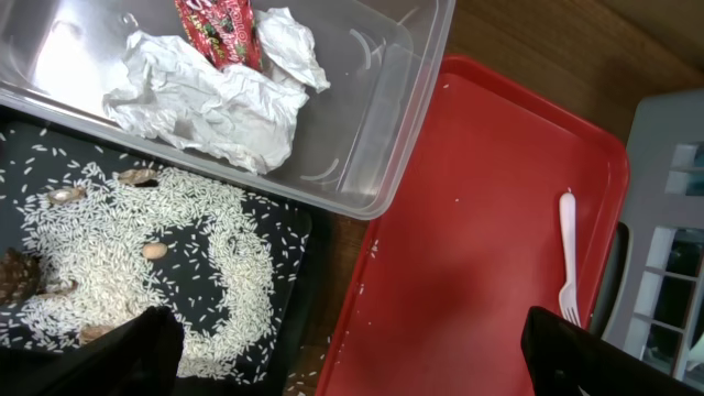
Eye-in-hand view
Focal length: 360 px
**is point x=504, y=153 behind point x=559, y=337 depth-wise
Return JSON.**
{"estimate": true}

**How far are point x=504, y=153 and point x=455, y=295 from each other? Answer in centimetres. Return JSON.**
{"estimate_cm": 16.1}

**Could you estimate how far point x=369, y=285 is from the camera? Answer in centimetres. Return JSON.**
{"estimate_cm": 34.7}

**Okay, point x=41, y=223 versus point x=455, y=295: which one's closer to the camera? Return JSON.**
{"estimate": "point x=41, y=223"}

**distance camera point x=508, y=187
Answer in centimetres. Return JSON.**
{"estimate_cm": 39.0}

**Looking at this photo, what's the depth of point x=520, y=238? Answer in centimetres. Return JSON.**
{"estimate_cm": 39.7}

**need distance point x=559, y=337 to point x=41, y=223
Answer in centimetres. Return JSON.**
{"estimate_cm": 33.7}

